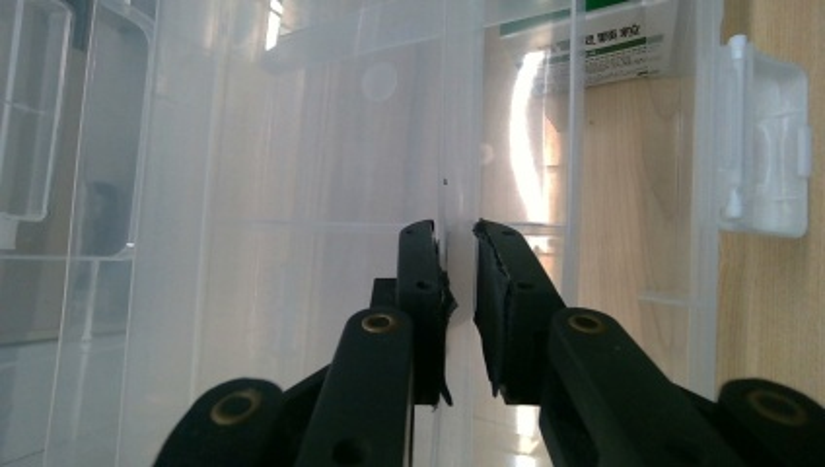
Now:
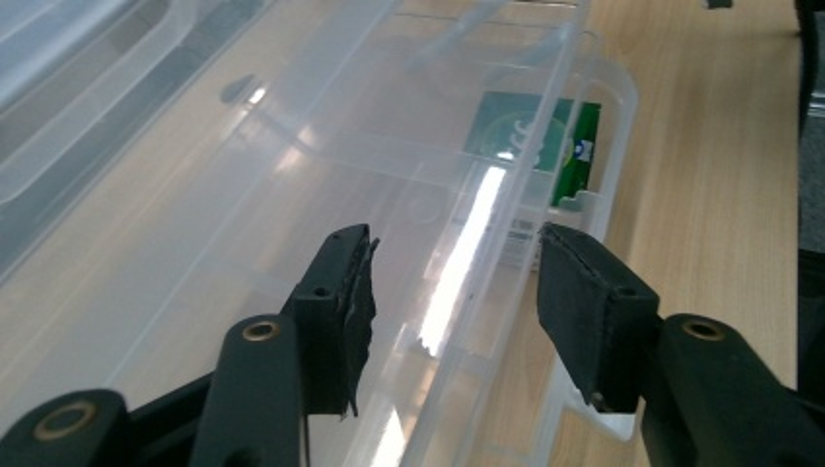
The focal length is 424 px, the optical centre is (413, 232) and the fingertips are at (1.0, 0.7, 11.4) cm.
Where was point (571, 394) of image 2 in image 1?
[721, 218]
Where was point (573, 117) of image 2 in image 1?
out of view
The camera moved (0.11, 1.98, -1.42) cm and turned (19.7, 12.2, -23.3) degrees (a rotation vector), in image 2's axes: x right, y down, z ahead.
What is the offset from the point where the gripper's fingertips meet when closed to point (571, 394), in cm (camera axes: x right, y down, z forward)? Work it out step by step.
In image 1: (721, 218)
Lens distortion: small
With the camera's turn undone = (721, 218) rotated by (-19.7, -12.2, 23.3) degrees = (575, 463)
Parallax in y = 463 - 394 = 69 px
Pixels from centre = 463 - 232 = 231 px
Depth = (focal length × move down - pixels from centre × move ahead) / parallax = (424 × 1.98 - 231 × (-1.42)) / 69 = (839.52 - (-328.02)) / 69 = 1167.54 / 69 = 16.9 cm
Right of the camera = (x - centre x) × depth / focal length = (571 - 413) × 16.9 / 424 = 6.3 cm
Down from the camera = (y - centre y) × depth / focal length = (394 - 232) × 16.9 / 424 = 6.5 cm
Offset = (right, down, depth) - fingertips = (6.3, 6.5, 16.9) - (1.0, 0.7, 11.4) = (5.3, 5.8, 5.5) cm
Between the fingers? no
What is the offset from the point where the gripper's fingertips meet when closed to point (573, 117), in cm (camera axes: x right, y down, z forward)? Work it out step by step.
In image 1: out of view, so can't triangulate
Depth by eye ≈ 25.1 cm
Right of the camera = (x - centre x) × depth / focal length = (573 - 413) × 25.1 / 424 = 9.5 cm
Down from the camera = (y - centre y) × depth / focal length = (117 - 232) × 25.1 / 424 = -6.8 cm
Offset = (right, down, depth) - fingertips = (9.5, -6.8, 25.1) - (1.0, 0.7, 11.4) = (8.5, -7.5, 13.7) cm
Between the fingers? no
